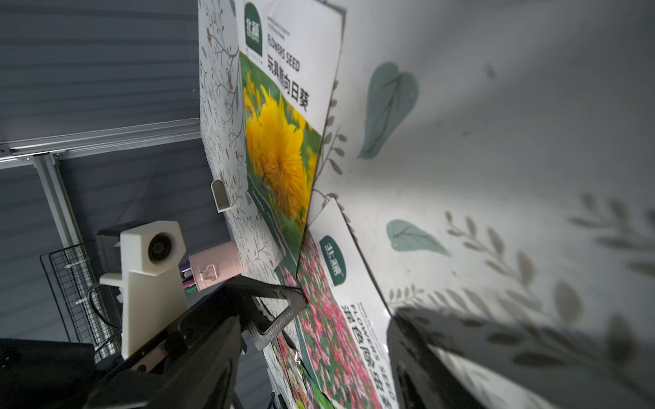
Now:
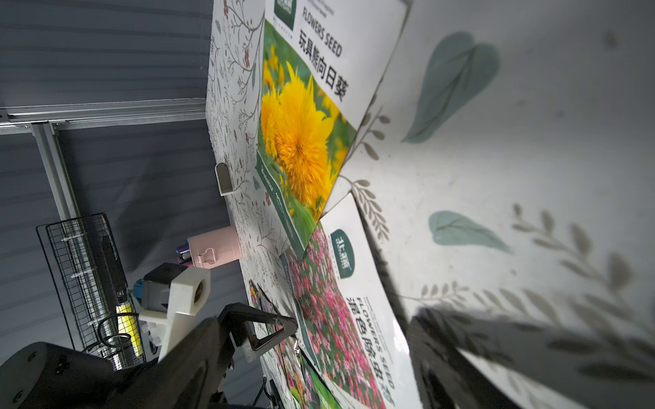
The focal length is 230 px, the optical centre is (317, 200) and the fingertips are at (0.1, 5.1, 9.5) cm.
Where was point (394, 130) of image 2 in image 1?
[350, 148]
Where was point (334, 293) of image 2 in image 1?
[330, 302]
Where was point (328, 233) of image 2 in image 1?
[317, 241]
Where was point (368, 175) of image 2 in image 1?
[336, 188]
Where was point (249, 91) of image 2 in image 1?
[235, 112]
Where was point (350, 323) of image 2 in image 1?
[347, 333]
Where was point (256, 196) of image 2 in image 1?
[249, 211]
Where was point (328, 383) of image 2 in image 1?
[329, 399]
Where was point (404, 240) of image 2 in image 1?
[371, 248]
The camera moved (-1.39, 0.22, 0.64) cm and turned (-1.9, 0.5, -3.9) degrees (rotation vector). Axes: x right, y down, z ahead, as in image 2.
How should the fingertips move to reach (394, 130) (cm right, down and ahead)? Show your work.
In image 1: (350, 148)
Lens distortion: small
Without the rotation = (350, 148) rotated by (1.9, -0.5, 3.9) degrees = (352, 142)
Shift in x = 352 − 394 = -42 px
Pixels from centre = 352 − 317 = 35 px
Depth = (focal length × move right − pixels from centre × move ahead) / shift = (230 × (-1.39) − 35 × 0.64) / (-42) = (-319.7 − 22.4) / (-42) = -342.1 / (-42) = 8.1 cm
Right of the camera ≈ 2.7 cm
Down from the camera ≈ -2.3 cm
Offset = (right, down, depth) − fingertips = (2.7, -2.3, 8.1) − (0.1, 5.1, 9.5) = (2.6, -7.4, -1.4) cm
If I closed now, would that point be between the fingertips? no
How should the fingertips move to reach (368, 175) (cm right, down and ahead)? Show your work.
In image 1: (336, 188)
Lens distortion: small
Without the rotation = (336, 188) rotated by (1.9, -0.5, 3.9) degrees = (335, 182)
Shift in x = 335 − 368 = -33 px
Pixels from centre = 335 − 317 = 18 px
Depth = (focal length × move right − pixels from centre × move ahead) / shift = (230 × (-1.39) − 18 × 0.64) / (-33) = (-319.7 − 11.52) / (-33) = -331.22 / (-33) = 10.0 cm
Right of the camera = (x − centre x) × depth / focal length = (368 − 317) × 10.0 / 230 = 2.2 cm
Down from the camera = (y − centre y) × depth / focal length = (175 − 200) × 10.0 / 230 = -1.1 cm
Offset = (right, down, depth) − fingertips = (2.2, -1.1, 10.0) − (0.1, 5.1, 9.5) = (2.1, -6.2, 0.5) cm
If I closed now, would that point be between the fingertips? no
